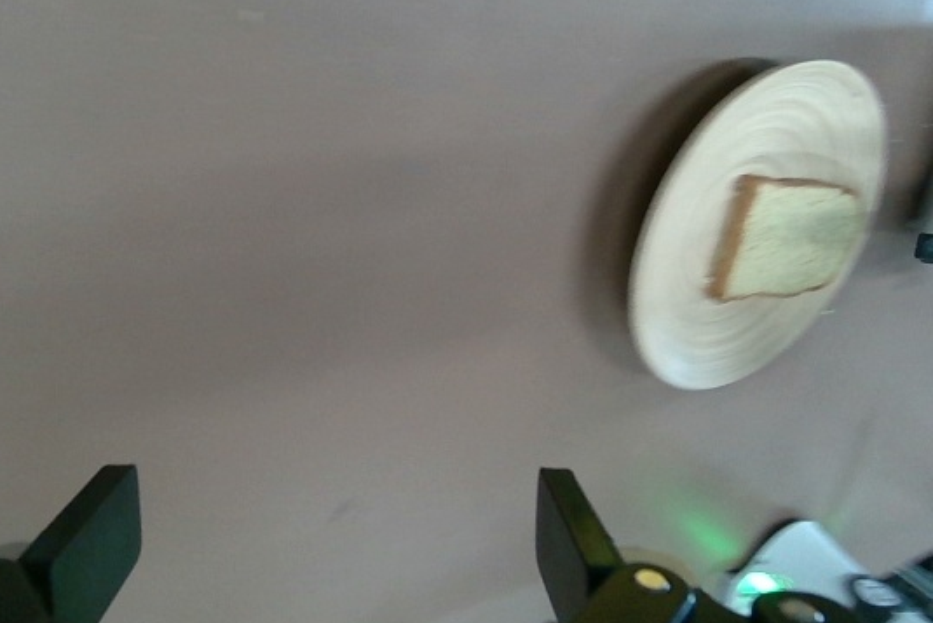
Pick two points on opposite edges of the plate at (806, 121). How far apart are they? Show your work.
Physical size ≈ 29.8 cm
Opposite edges: (676, 385), (837, 64)
Apparent size = sqrt((837 - 676)^2 + (385 - 64)^2) = 359 px
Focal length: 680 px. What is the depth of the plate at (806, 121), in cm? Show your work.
Distance from the camera = focal length * physical size / apparent size = 680 * 29.8 / 359 = 56.4 cm
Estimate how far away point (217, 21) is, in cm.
36.1
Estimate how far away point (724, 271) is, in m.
0.60
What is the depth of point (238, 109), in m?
0.38
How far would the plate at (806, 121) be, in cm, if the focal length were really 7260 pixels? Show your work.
Distance from the camera = focal length * physical size / apparent size = 7260 * 29.8 / 359 = 602.6 cm
